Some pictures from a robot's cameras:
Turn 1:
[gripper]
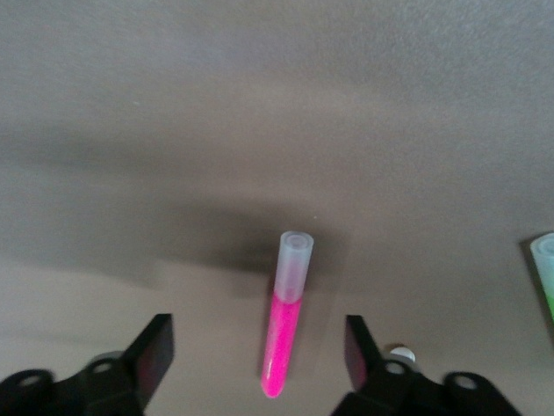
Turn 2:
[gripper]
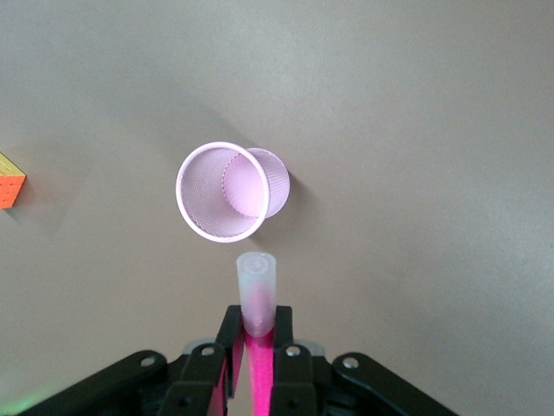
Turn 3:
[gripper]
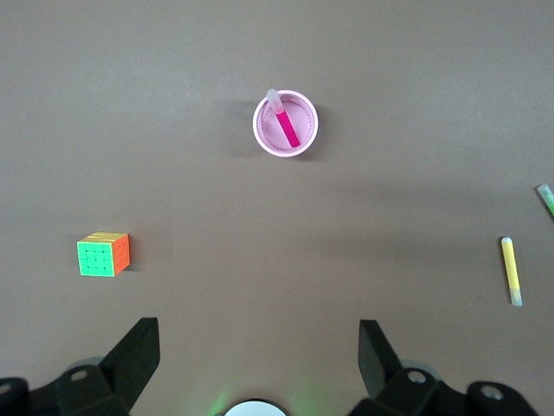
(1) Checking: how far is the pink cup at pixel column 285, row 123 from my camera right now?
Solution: 49.8 cm
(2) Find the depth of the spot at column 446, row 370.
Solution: 63.9 cm
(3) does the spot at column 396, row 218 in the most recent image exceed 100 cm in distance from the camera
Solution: No
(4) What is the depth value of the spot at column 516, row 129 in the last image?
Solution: 54.2 cm
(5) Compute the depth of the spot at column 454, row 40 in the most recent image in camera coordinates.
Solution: 51.9 cm
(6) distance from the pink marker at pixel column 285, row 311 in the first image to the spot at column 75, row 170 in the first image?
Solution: 11.7 cm
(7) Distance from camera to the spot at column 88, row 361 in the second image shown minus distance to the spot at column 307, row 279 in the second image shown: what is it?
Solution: 11.2 cm
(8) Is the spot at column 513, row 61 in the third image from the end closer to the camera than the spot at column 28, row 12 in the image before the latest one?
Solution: Yes
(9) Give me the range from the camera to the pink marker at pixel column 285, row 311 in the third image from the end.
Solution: 17.3 cm
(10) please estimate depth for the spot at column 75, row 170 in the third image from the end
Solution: 14.4 cm
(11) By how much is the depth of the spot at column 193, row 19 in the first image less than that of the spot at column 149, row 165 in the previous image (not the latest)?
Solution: 31.0 cm
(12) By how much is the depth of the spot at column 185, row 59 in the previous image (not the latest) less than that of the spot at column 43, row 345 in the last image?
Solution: 28.1 cm
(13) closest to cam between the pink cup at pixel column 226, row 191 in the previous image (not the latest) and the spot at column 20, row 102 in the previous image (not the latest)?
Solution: The pink cup at pixel column 226, row 191 in the previous image (not the latest)
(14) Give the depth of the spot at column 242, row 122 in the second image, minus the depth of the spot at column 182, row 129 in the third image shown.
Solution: -18.8 cm
